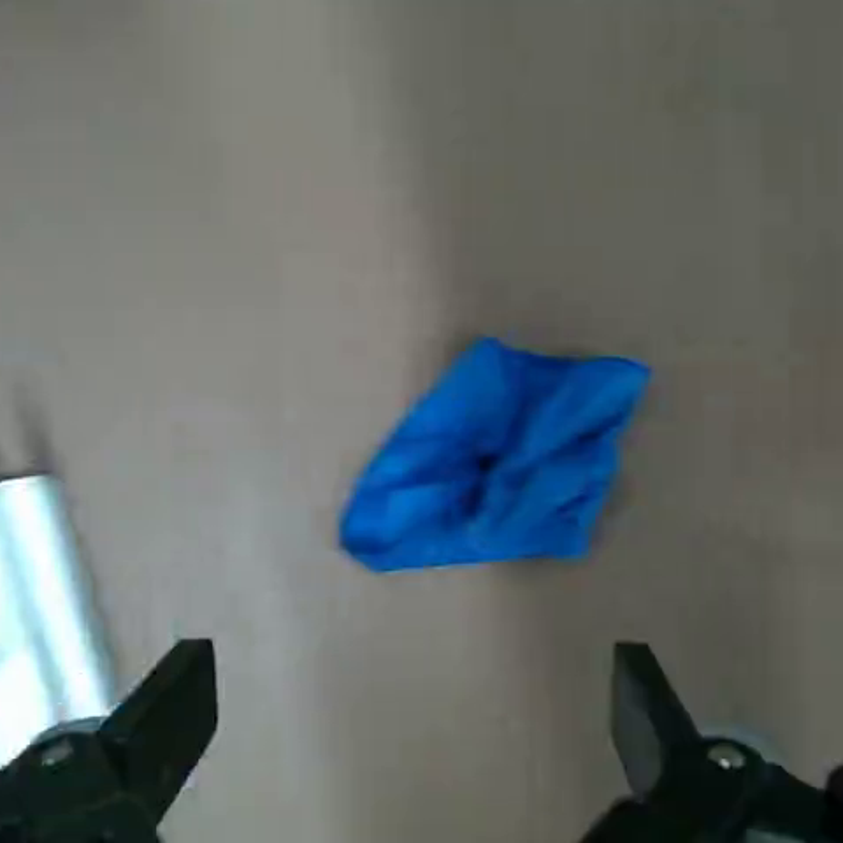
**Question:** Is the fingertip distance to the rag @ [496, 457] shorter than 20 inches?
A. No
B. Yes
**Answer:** B. Yes

